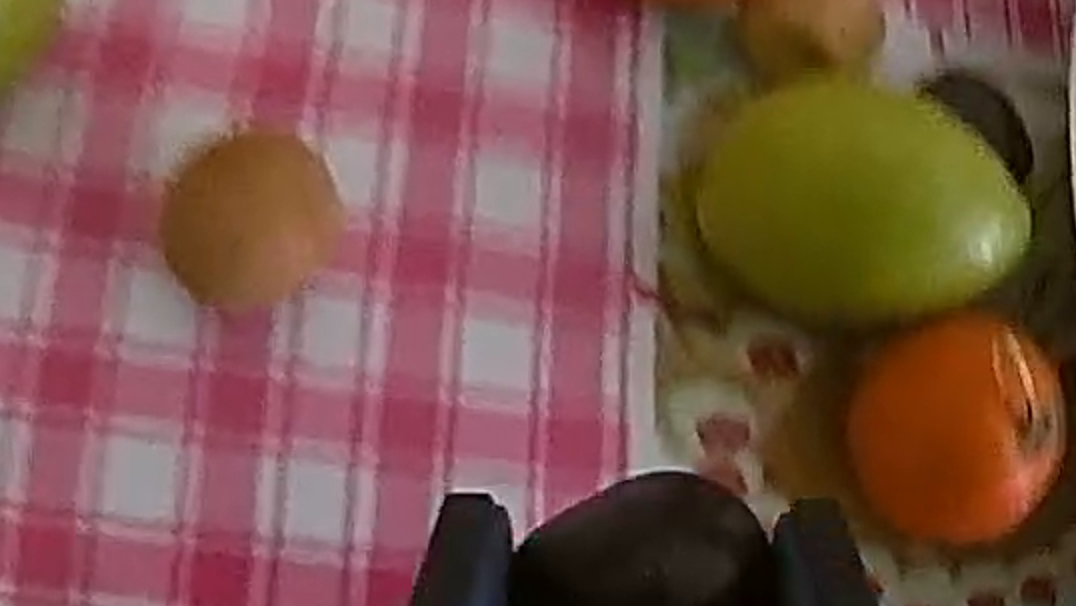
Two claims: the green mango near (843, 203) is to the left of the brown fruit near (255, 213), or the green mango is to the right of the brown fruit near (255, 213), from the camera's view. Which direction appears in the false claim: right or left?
left
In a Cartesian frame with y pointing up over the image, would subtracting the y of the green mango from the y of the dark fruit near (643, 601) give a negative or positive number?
negative
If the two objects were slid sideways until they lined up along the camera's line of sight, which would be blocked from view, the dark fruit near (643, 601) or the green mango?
the green mango
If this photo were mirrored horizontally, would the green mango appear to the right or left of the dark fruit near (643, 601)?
left
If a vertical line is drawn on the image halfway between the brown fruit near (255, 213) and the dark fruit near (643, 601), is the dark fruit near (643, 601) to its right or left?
right
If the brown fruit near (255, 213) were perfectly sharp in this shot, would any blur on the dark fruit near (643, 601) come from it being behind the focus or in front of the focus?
in front of the focus
